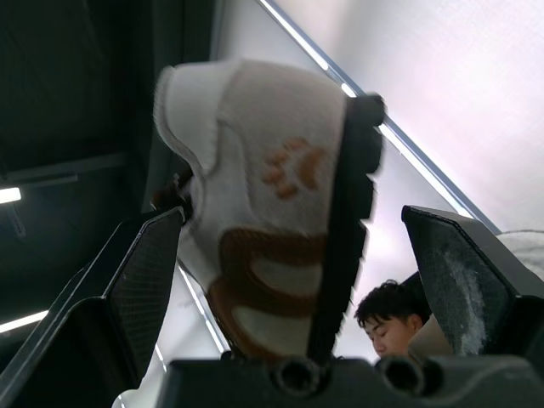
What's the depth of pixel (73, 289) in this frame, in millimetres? 64 millimetres.
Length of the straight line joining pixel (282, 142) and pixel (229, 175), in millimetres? 19 millimetres.
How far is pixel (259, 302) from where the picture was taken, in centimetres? 10.7 centimetres.
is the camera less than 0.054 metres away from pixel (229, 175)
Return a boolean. False
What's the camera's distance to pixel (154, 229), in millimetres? 84 millimetres.
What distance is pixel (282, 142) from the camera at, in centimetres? 9.2 centimetres.
